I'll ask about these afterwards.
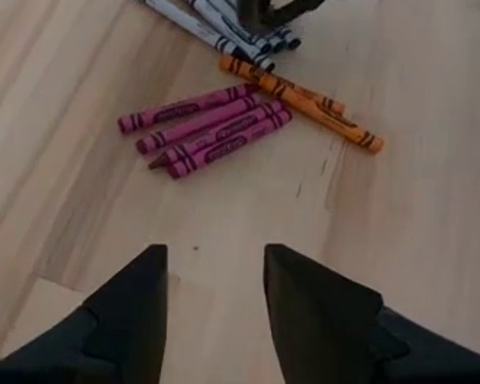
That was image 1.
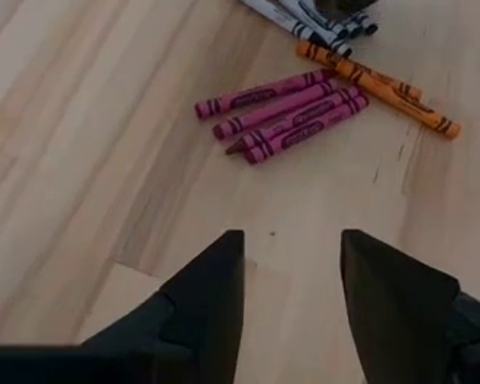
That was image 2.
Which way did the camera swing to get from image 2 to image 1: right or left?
right
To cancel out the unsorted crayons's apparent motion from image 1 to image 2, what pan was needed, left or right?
right
